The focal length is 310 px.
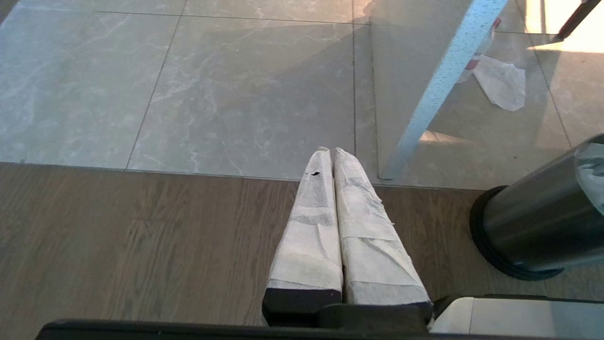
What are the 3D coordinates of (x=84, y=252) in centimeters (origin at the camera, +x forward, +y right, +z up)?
(71.2, -50.5, -18.3)

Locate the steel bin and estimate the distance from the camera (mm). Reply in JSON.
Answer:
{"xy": [533, 226], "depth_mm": 583}

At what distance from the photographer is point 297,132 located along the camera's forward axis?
86.9 cm

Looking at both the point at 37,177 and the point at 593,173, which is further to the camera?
the point at 37,177

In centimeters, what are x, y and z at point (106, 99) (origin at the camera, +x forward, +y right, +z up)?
(91.1, -58.0, 22.4)

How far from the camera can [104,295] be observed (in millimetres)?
672

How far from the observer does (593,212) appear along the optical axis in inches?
18.61

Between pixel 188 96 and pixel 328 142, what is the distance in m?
0.444

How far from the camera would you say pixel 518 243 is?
644 mm

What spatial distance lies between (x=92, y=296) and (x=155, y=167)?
1.073 feet

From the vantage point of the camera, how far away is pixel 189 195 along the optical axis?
777mm

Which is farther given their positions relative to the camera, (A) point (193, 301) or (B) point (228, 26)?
(B) point (228, 26)

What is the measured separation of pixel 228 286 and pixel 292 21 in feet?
2.905

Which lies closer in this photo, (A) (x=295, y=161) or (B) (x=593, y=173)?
(B) (x=593, y=173)

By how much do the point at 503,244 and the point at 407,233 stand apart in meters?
0.205

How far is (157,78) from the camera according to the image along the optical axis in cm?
94.9

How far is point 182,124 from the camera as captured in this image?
0.875 metres

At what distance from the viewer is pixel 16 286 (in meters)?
0.680
